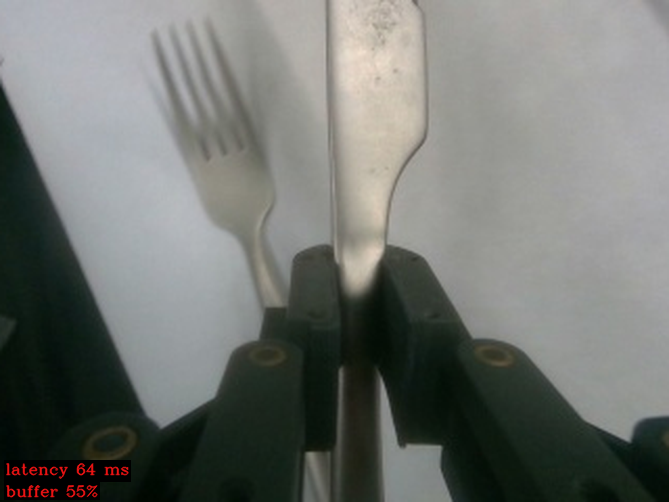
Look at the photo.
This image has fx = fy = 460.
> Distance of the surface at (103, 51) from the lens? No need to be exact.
Looks like 6 inches.
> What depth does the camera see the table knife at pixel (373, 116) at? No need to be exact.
Depth: 4 inches.
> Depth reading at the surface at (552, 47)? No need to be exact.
About 6 inches.
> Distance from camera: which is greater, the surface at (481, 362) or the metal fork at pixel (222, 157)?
The metal fork at pixel (222, 157) is the more distant one.
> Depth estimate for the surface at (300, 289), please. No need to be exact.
Roughly 3 inches.
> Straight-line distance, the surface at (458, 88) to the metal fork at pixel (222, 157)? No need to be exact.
I'd say 3 inches.
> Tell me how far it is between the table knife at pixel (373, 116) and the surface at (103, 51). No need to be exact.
Best guess: 5 inches.
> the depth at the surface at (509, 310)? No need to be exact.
6 inches from the camera.
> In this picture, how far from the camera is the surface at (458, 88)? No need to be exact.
Its depth is about 6 inches.
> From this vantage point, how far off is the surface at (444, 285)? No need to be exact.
The camera is 6 inches from the surface at (444, 285).
